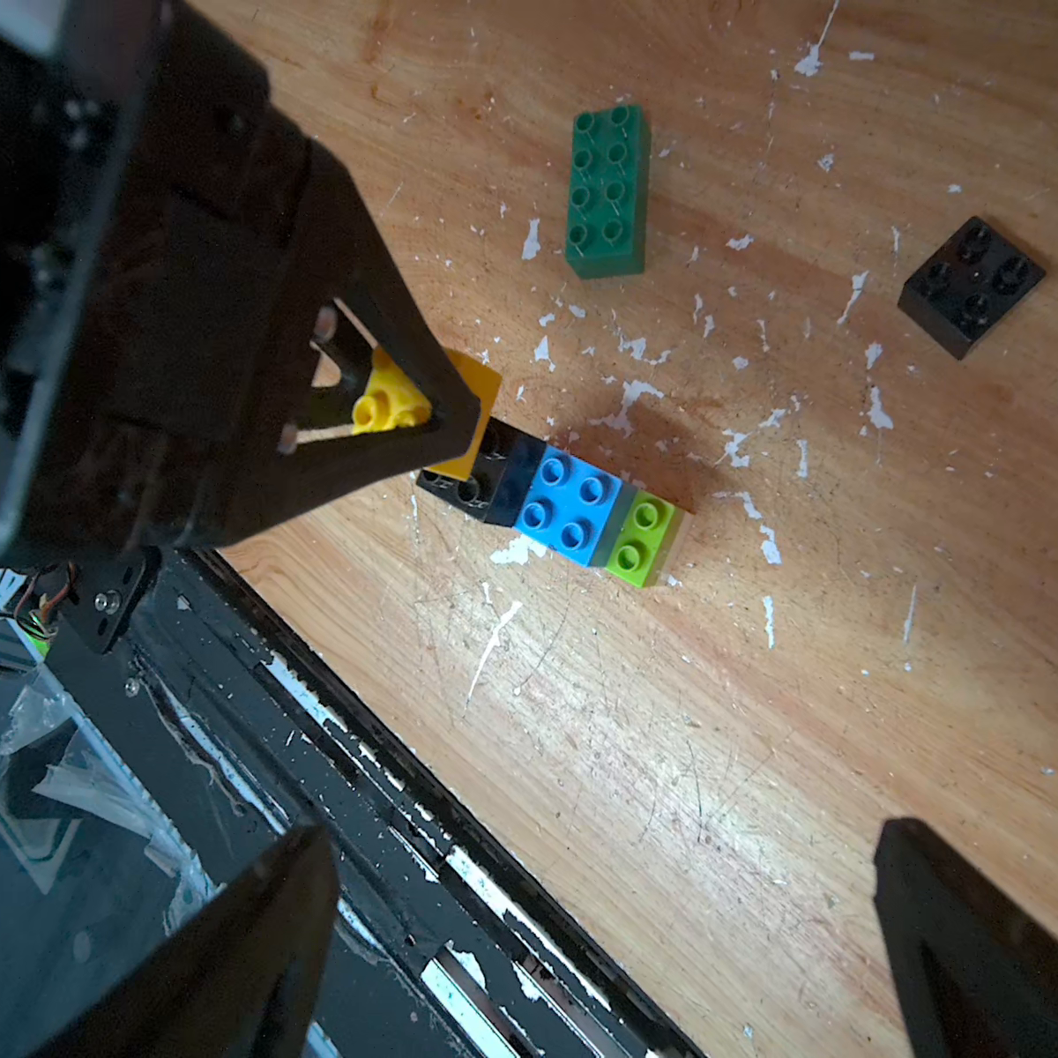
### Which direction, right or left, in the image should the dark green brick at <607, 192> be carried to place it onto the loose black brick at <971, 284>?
right

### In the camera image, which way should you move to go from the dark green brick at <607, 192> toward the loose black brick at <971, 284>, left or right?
right

